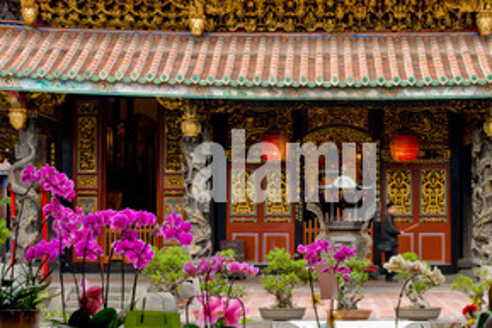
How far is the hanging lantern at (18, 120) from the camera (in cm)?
1161.7
